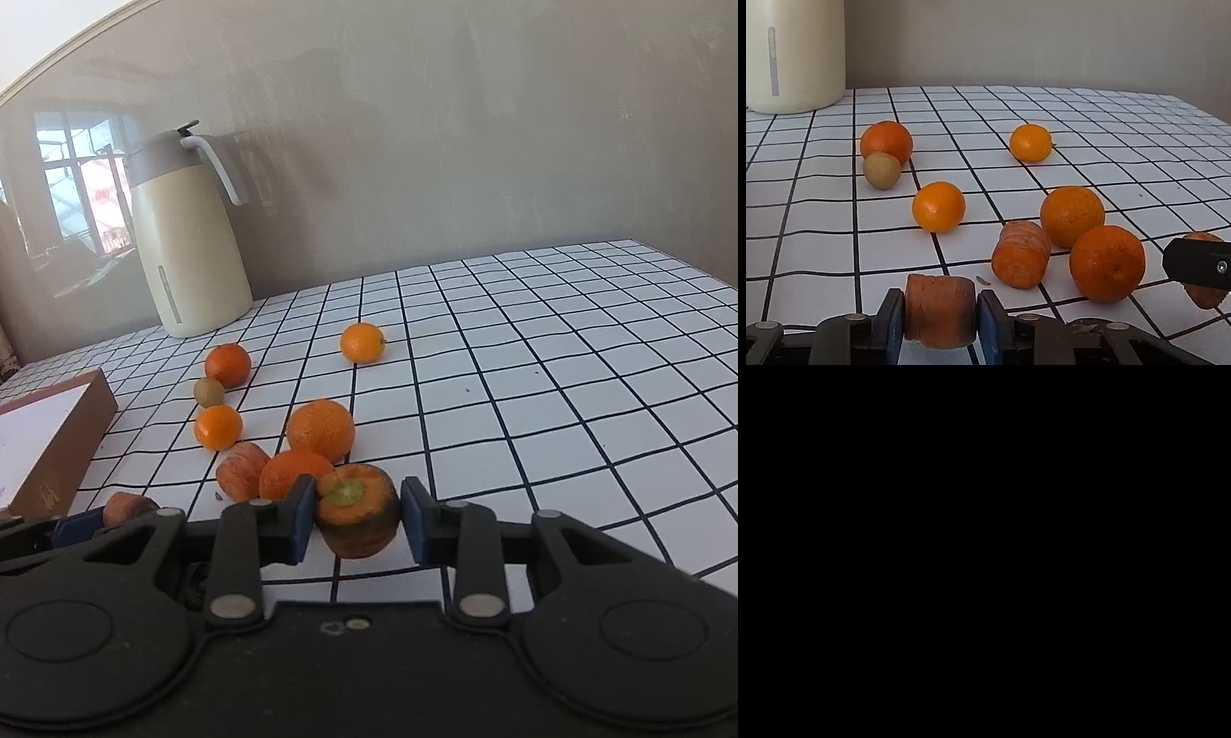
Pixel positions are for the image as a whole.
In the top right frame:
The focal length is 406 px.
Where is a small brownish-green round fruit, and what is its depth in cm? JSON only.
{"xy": [882, 170], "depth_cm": 28.2}
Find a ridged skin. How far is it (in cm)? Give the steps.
Location: (940, 310)
Edge pixels: (940, 349), (941, 275)
Apparent size = sqrt((941 - 940)^2 + (349 - 275)^2) = 74 px
True size: about 2.6 cm
Depth = focal length * true size / apparent size = 406 * 2.6 / 74 = 14.3 cm
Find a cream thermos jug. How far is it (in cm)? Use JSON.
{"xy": [791, 6], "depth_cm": 38.6}
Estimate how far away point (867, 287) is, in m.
0.20
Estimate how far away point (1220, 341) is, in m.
0.16
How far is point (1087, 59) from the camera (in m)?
0.61
